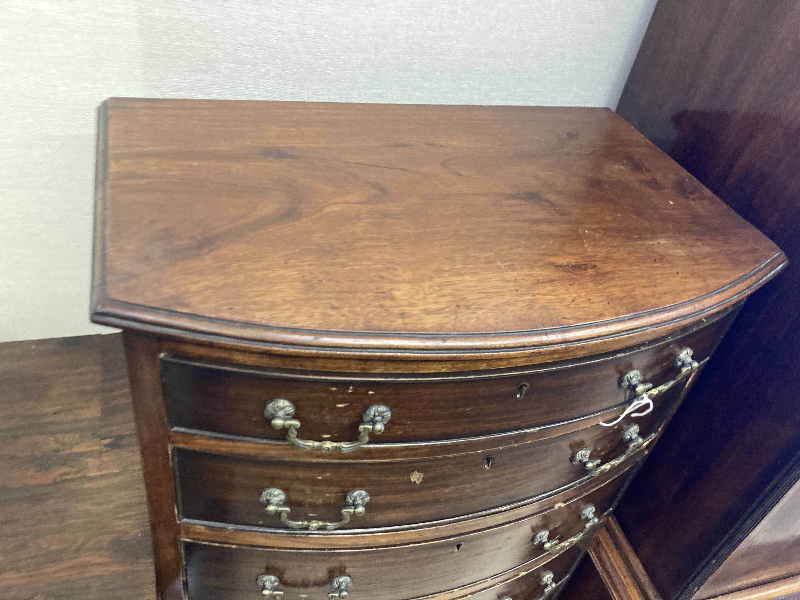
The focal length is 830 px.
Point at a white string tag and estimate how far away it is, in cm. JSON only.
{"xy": [632, 408], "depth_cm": 89.9}
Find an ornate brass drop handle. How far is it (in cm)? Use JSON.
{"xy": [286, 414], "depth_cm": 74.3}
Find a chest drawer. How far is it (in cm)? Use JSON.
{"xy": [414, 395], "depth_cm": 76.5}
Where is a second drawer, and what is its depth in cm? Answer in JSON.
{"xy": [401, 478], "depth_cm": 85.2}
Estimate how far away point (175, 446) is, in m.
0.773
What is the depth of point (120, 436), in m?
1.085
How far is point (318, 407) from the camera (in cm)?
75.0
